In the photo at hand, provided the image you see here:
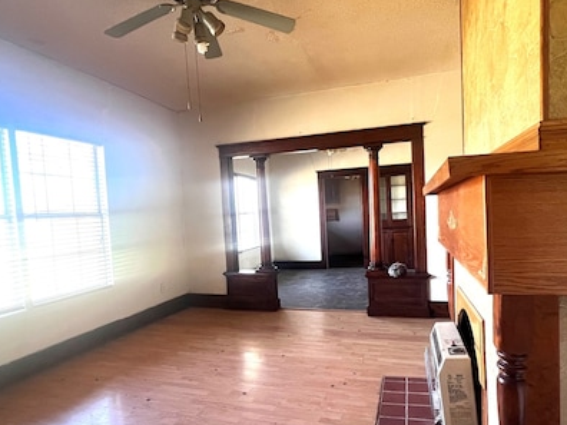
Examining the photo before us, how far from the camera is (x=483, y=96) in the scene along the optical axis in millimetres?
1526

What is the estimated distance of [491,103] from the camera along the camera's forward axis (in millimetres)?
1361

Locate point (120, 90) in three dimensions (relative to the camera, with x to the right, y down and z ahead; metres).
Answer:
(-1.83, -1.35, 4.00)

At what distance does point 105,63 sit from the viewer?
3.36 m

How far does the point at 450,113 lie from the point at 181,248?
3756 mm

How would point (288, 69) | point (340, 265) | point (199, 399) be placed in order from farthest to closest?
point (340, 265) > point (288, 69) > point (199, 399)

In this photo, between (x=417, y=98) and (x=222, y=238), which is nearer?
(x=417, y=98)

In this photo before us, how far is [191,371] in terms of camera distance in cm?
270

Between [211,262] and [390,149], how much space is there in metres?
4.04

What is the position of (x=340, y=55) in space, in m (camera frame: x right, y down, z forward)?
(0.54, -1.46, 3.32)

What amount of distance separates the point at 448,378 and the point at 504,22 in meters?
1.36

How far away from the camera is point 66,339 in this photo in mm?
3122

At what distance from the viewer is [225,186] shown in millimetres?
4732

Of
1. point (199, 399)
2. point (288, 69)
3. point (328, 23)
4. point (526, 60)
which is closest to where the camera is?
point (526, 60)

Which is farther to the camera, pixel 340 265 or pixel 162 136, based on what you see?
pixel 340 265

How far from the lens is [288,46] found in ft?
10.3

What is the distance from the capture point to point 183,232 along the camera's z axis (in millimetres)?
4843

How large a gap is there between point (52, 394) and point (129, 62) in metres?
2.89

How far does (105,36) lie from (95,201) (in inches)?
63.5

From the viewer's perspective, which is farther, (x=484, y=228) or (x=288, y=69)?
(x=288, y=69)

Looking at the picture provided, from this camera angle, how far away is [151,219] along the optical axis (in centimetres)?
431

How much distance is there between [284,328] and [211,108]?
9.90 feet

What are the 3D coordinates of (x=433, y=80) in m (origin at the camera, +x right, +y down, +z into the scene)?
(1.66, -1.43, 3.87)
